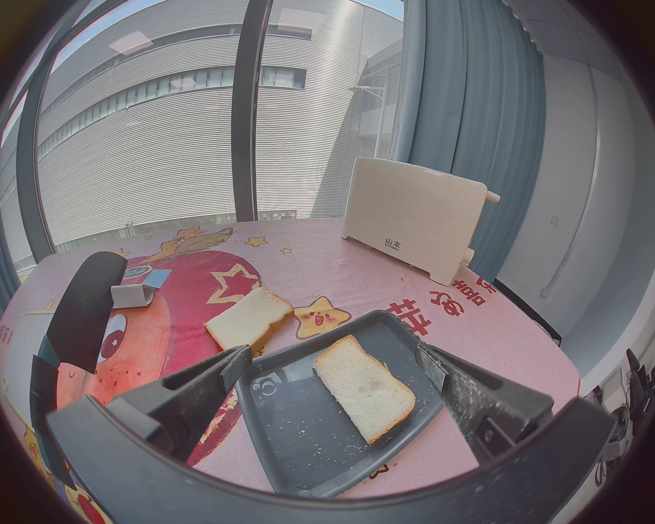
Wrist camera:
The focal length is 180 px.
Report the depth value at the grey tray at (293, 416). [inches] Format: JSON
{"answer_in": 3.9}
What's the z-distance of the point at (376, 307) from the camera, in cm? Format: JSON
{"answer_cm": 20.7}
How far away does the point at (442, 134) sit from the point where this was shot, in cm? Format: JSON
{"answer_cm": 50.7}
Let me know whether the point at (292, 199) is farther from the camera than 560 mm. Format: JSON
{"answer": true}
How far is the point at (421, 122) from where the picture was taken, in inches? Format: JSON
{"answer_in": 19.9}
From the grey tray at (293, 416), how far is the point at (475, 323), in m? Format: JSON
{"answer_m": 0.238}
